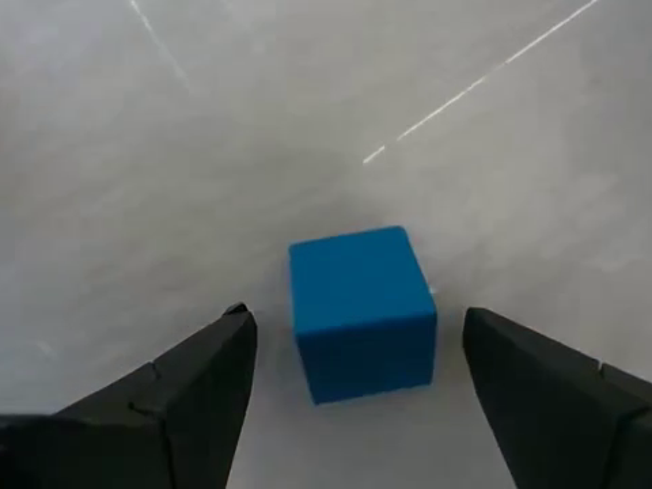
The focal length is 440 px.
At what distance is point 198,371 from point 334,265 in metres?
0.046

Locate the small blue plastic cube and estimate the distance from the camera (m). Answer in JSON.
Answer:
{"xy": [361, 313], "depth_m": 0.098}

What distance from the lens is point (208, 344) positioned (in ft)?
0.271

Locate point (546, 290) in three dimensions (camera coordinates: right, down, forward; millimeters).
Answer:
(60, 12, 120)

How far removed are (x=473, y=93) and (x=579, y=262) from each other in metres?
0.055

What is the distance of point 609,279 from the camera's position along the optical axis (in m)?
0.120

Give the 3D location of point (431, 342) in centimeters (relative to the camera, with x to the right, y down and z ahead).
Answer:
(2.4, 2.2, 10.0)

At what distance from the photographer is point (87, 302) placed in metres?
0.119

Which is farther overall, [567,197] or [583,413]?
[567,197]

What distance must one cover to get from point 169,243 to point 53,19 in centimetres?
7.2

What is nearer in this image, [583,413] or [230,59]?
[583,413]

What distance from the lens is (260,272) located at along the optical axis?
120 millimetres

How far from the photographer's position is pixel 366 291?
101mm

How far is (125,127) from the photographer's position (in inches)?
4.80

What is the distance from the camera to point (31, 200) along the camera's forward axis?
4.74 inches

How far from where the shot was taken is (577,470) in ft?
0.219

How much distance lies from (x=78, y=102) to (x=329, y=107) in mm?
70

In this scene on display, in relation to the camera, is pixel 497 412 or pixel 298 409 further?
pixel 298 409
